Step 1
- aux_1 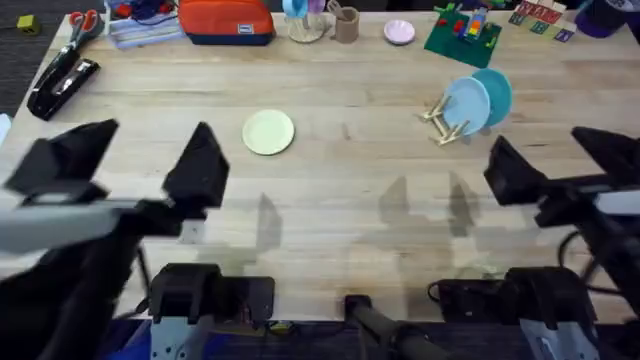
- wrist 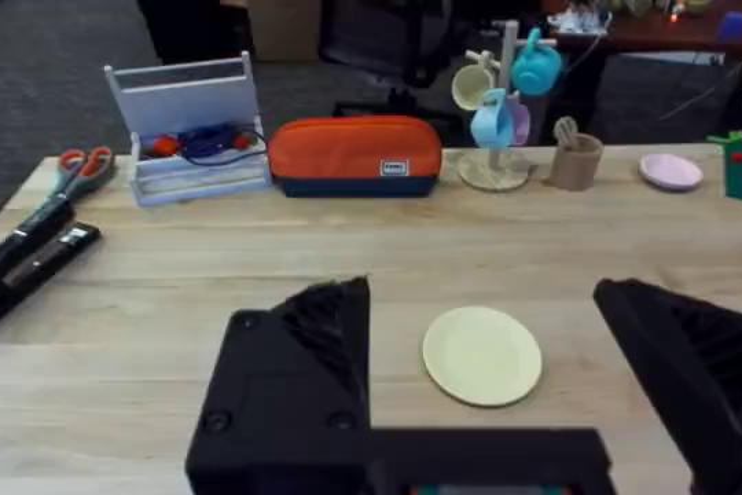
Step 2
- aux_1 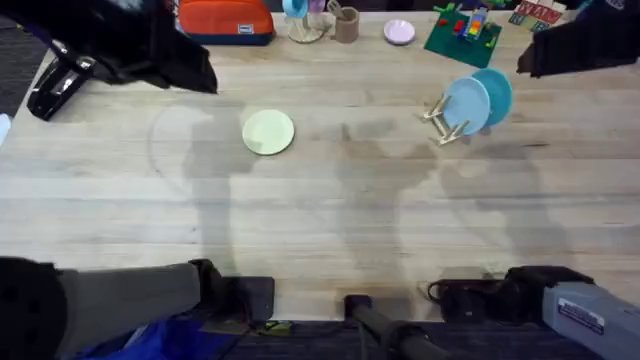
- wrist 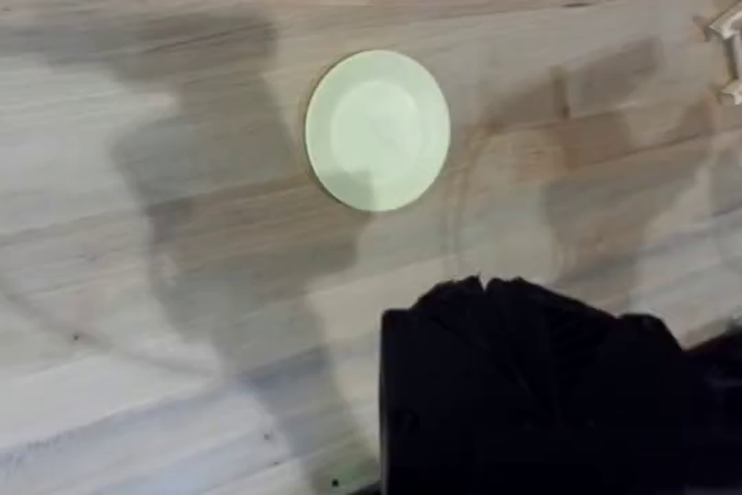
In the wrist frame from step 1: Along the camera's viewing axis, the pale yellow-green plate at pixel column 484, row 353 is 19.5 in out.
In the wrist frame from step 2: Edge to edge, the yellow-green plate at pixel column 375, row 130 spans 4.5 in.
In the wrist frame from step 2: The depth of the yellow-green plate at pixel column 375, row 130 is 14.6 in.
